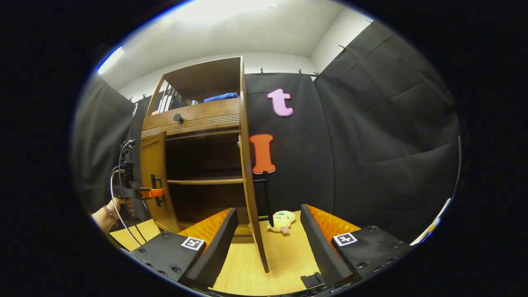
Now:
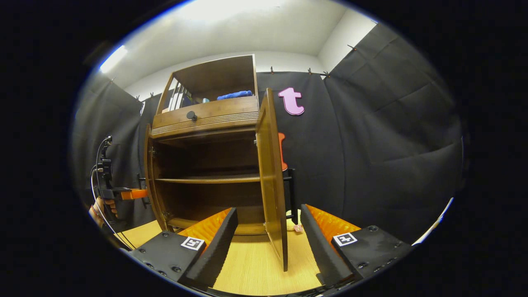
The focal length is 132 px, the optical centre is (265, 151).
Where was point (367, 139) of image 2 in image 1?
[357, 140]
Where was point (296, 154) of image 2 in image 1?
[285, 156]
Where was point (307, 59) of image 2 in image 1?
[299, 60]
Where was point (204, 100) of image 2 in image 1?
[193, 102]
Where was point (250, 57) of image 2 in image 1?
[238, 59]
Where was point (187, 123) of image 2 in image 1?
[174, 125]
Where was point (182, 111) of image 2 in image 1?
[170, 113]
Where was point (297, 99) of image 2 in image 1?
[286, 100]
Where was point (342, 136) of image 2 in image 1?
[332, 137]
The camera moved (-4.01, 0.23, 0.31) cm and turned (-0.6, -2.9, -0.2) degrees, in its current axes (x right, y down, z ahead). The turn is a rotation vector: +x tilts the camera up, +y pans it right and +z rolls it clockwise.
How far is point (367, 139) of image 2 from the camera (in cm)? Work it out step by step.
Same point in image 1: (357, 140)
Lens distortion: too large to triangulate
Depth by eye ≈ 70.9 cm
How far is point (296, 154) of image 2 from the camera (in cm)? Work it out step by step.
Same point in image 1: (285, 156)
Lens distortion: small
With the camera's turn undone = (285, 156) rotated by (0.6, 2.9, 0.2) degrees = (292, 155)
Shift in x = 292 - 296 = -4 px, too small to triangulate
Depth by eye ≈ 98.5 cm
